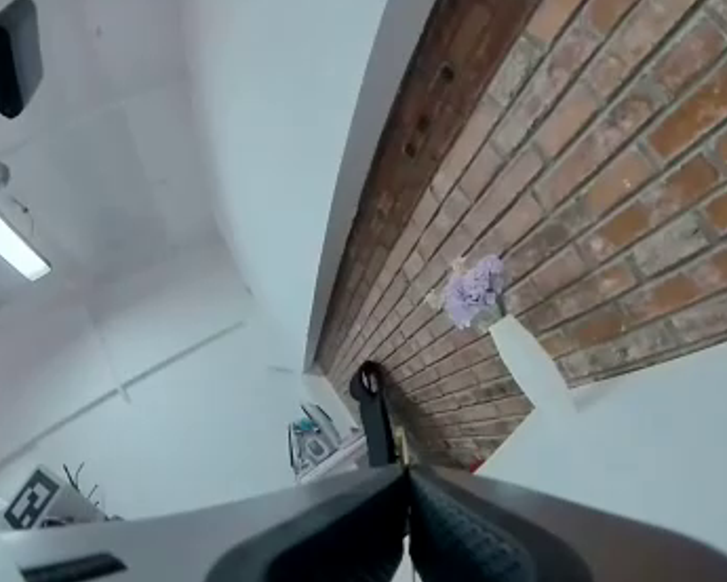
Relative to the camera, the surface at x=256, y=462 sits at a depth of 2.3 metres.
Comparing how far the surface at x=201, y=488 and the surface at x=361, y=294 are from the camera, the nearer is the surface at x=361, y=294.
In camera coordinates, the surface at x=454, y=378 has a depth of 0.9 metres.
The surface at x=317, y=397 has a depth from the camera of 2.5 metres.
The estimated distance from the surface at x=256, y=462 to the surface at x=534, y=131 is 2.7 metres.
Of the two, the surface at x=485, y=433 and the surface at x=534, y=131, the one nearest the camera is the surface at x=534, y=131.
